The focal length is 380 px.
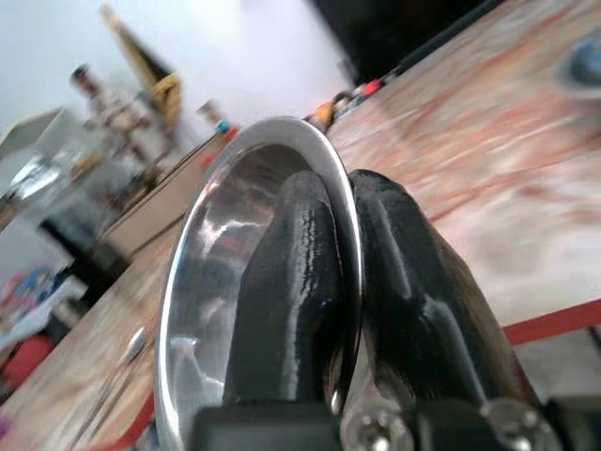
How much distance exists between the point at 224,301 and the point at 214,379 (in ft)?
0.108

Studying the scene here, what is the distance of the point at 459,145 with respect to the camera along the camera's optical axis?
1.367 ft

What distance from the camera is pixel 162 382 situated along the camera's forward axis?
156mm

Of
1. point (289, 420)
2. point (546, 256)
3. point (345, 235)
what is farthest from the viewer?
point (546, 256)

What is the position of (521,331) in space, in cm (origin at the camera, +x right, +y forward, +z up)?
(11.5, 20.0, -5.8)

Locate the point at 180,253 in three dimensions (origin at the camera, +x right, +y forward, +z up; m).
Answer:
(-0.057, 0.181, -0.016)

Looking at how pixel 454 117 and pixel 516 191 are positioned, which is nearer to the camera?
pixel 516 191

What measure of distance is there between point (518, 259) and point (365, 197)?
20.3 cm

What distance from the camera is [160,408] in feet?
0.489

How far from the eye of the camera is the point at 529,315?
0.203 meters

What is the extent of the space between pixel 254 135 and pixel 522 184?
0.796 ft

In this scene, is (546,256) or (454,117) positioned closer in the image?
(546,256)

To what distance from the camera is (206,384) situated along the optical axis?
157 mm

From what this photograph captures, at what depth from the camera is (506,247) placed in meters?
0.254

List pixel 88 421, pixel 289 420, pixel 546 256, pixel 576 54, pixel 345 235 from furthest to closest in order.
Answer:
pixel 88 421, pixel 576 54, pixel 546 256, pixel 345 235, pixel 289 420

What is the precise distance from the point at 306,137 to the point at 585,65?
29.1 centimetres

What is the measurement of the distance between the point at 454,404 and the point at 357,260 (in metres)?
0.028

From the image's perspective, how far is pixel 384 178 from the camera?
0.086m

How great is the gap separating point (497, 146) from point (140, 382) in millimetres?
479

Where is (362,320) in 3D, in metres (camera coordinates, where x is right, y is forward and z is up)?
(0.011, 0.071, -0.019)

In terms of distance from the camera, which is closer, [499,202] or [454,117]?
[499,202]

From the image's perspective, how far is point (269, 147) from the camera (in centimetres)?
13.3

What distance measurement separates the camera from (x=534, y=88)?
1.307ft
